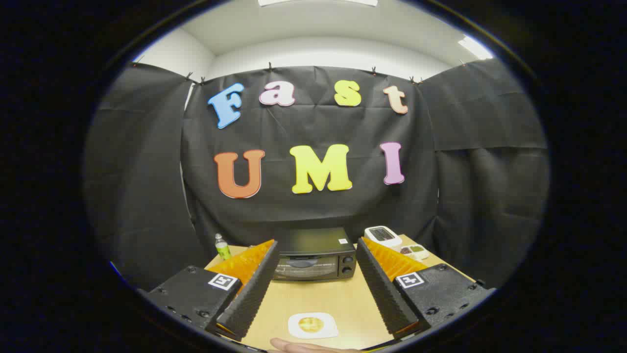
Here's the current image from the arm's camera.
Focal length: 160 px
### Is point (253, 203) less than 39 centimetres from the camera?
no

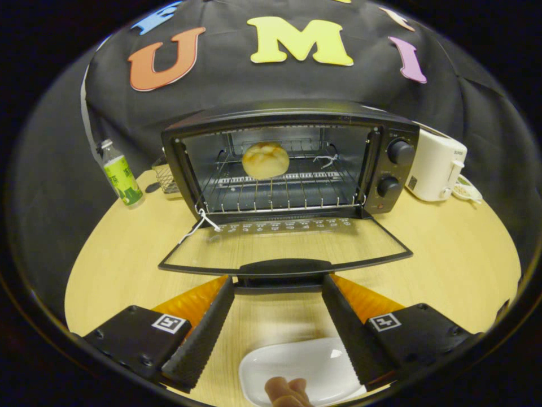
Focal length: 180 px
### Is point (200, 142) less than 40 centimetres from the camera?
yes

